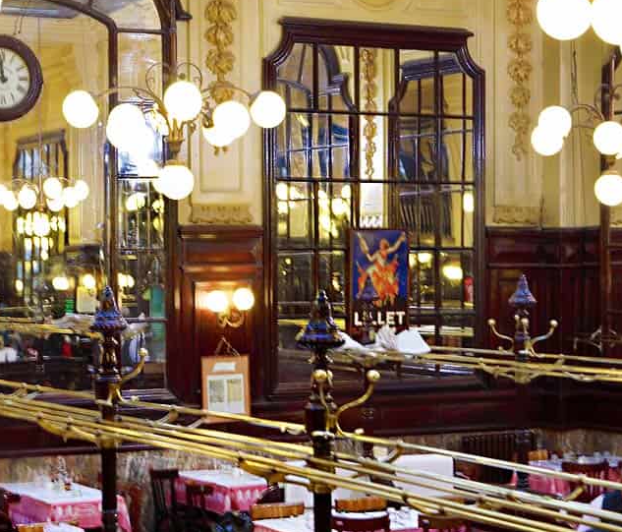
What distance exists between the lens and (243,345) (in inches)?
497

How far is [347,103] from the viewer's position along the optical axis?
13.2 m

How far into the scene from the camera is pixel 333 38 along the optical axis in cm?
1308

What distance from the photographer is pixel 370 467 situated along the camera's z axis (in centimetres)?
452

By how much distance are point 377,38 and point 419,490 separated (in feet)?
14.8

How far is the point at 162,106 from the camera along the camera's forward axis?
35.6ft

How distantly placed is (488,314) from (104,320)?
7.51m

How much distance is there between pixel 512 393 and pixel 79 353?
4.06m

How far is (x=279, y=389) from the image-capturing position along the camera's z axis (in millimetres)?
12773

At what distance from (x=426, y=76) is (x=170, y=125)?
12.0ft

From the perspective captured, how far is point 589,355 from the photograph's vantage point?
44.3 feet

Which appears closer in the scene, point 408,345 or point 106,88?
point 408,345

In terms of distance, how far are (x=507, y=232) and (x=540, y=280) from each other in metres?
0.56

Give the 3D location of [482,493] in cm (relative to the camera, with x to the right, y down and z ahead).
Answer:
(49, 64, 415)

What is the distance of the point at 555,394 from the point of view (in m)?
13.8

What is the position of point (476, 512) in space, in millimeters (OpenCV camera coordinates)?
(436, 652, 3874)

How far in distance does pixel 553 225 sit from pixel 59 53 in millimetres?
4813

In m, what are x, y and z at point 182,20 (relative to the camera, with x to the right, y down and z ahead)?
(-1.08, -2.06, 12.50)

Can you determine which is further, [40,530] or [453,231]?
[453,231]

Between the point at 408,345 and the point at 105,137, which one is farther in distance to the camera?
the point at 105,137

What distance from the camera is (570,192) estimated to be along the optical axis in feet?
45.5
